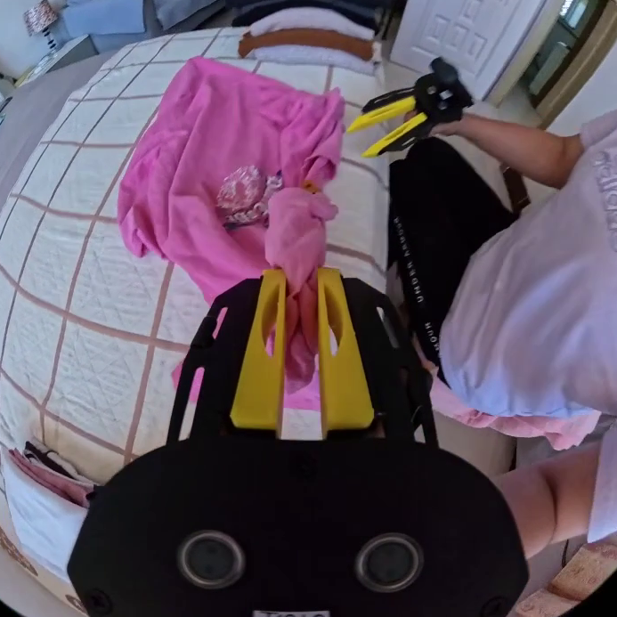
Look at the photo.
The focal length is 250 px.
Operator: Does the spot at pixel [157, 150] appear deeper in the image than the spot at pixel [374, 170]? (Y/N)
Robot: N
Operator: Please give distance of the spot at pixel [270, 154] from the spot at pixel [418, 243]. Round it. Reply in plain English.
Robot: Roughly 36 cm.
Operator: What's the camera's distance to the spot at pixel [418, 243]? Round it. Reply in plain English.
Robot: Somewhere near 51 cm.
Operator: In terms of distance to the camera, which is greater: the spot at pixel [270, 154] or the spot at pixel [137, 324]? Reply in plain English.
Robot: The spot at pixel [270, 154], it's more distant.
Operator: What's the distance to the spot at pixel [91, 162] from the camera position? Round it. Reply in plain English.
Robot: About 37 cm.
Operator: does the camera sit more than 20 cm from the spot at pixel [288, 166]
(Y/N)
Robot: Y
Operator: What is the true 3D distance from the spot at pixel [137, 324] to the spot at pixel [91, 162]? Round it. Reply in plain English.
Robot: Looks like 42 cm.
